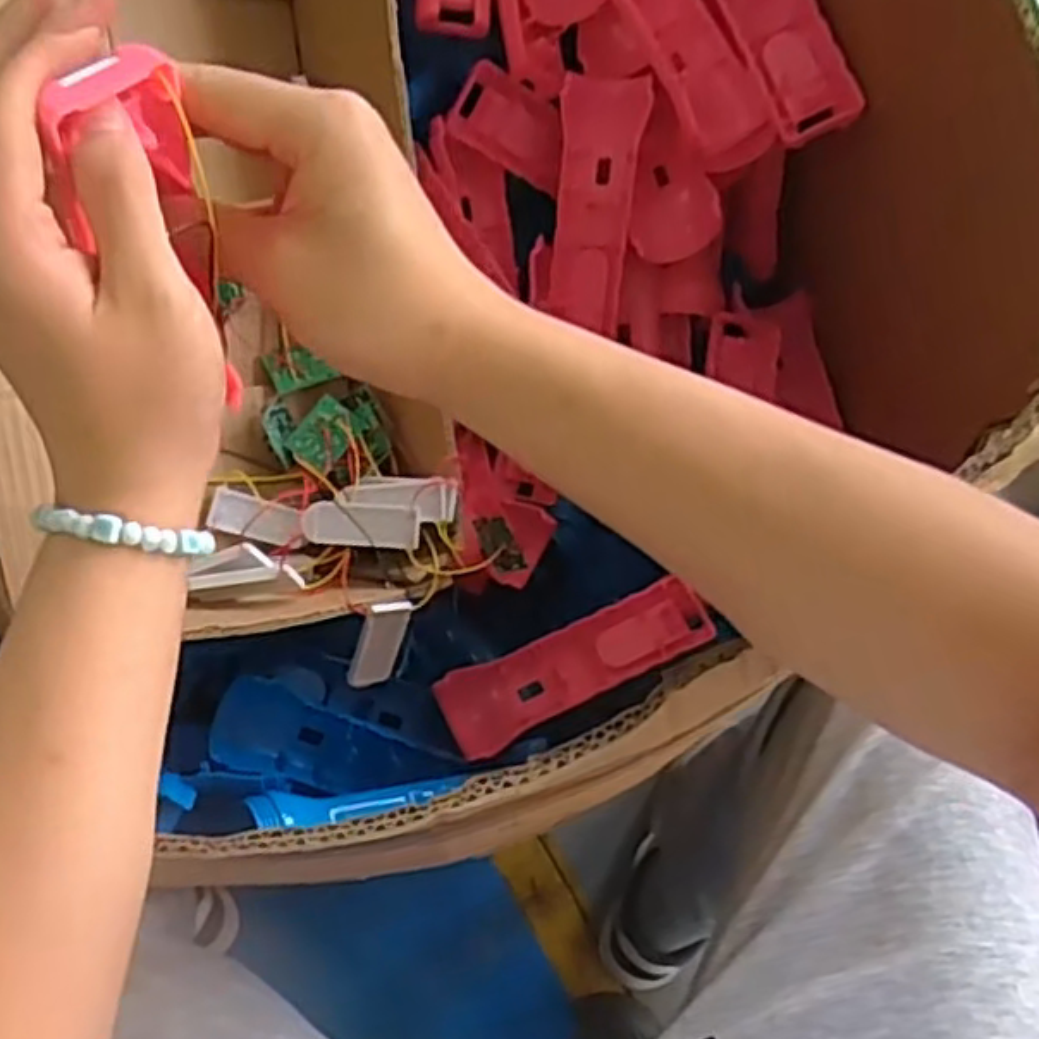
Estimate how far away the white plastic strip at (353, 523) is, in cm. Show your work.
Edge pixels: (300, 521), (420, 531)
True size ≈ 5.8 cm
Size in pixels = √((420 - 300)² + (531 - 521)²) = 120 px
Focal length ≈ 1050 px
Depth = focal length × true size / size in pixels = 1050 × 5.8 / 120 = 50.8 cm
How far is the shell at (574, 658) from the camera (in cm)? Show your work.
Edge pixels: (447, 727), (701, 601)
True size ≈ 16.3 cm
Size in pixels = √((701 - 447)² + (727 - 601)²) = 284 px
Depth = focal length × true size / size in pixels = 1050 × 16.3 / 284 = 60.3 cm
